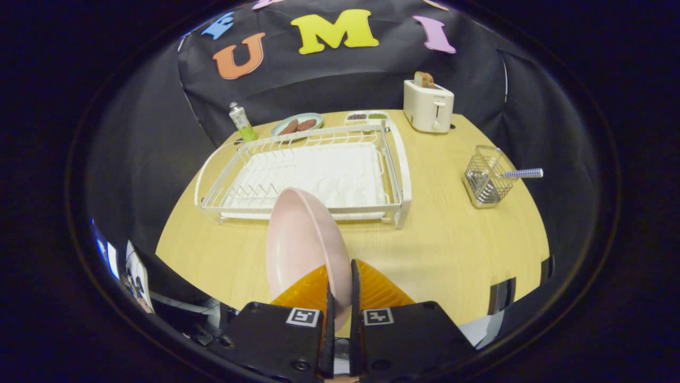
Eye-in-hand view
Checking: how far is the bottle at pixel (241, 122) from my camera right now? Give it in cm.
About 46.4cm.

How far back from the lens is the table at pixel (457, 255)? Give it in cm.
About 20.9cm.

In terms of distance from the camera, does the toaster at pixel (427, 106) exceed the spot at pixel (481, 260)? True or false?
True.

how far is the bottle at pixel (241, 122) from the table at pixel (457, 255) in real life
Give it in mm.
About 721mm.

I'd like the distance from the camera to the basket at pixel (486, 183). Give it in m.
About 0.214m.

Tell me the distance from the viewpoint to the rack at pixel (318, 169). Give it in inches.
About 14.8in.

